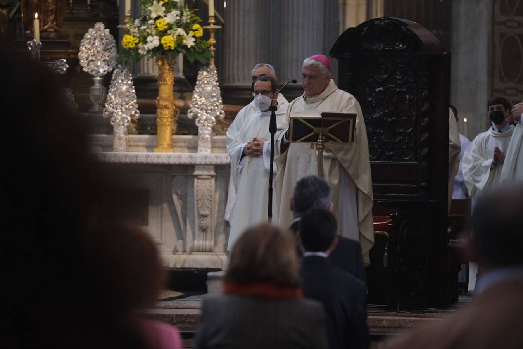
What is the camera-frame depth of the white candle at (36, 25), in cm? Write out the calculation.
Opposite edges: (35, 12), (37, 41)
True size across the line of sight ≈ 23.2 cm
Size in pixels = sqrt((37 - 35)^2 + (41 - 12)^2) = 29 px
Focal length ≈ 2000 px
Distance from the camera = focal length * true size / size in pixels = 2000 * 23.2 / 29 = 1600.0 cm
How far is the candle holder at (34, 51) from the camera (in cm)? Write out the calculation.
Opposite edges: (34, 39), (34, 58)
True size across the line of sight ≈ 14.1 cm
Size in pixels = 58 - 39 = 19 px
Distance from the camera = focal length * true size / size in pixels = 2000 * 14.1 / 19 = 1484.2 cm
